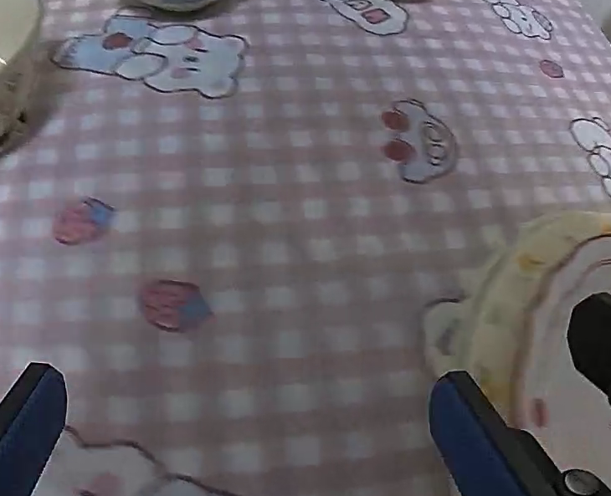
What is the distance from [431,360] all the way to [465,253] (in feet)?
0.211

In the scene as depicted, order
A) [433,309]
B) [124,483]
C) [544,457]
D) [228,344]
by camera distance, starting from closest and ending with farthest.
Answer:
[544,457] → [124,483] → [228,344] → [433,309]

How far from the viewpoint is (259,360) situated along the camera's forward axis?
8.70 inches

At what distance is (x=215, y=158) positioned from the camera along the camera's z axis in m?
0.276

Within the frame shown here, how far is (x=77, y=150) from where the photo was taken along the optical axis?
0.267 m

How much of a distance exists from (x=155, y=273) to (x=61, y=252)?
0.050 m

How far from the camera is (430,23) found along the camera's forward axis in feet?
1.232

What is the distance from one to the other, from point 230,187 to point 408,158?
0.106 m

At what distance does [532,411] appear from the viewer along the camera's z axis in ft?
0.564

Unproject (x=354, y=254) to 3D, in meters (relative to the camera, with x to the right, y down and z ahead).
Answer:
(0.024, 0.003, 0.255)

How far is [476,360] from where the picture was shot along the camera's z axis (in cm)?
18.8

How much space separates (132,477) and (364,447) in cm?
9.7

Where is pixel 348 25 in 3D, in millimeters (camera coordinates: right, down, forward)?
(35, -165, 358)

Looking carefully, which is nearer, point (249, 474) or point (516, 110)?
point (249, 474)

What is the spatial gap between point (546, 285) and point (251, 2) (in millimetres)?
293

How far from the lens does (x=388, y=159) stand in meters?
0.291

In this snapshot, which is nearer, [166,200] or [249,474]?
[249,474]

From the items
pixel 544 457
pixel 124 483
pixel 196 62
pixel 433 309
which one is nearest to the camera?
pixel 544 457

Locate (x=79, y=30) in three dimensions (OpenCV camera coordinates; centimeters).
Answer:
(-16.2, -15.9, 32.5)

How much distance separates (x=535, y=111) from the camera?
33.6cm

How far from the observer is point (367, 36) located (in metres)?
0.354

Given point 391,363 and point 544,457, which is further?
point 391,363

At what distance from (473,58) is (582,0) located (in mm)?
471
